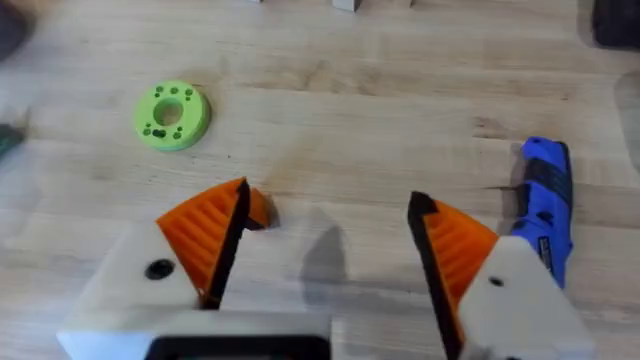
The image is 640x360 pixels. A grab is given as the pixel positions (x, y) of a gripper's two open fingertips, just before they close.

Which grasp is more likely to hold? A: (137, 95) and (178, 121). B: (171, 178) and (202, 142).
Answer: A

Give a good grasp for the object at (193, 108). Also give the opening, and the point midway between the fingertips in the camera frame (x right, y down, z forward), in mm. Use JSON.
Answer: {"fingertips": [[142, 150], [174, 118]], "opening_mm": 55, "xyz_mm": [-204, -50, 451]}

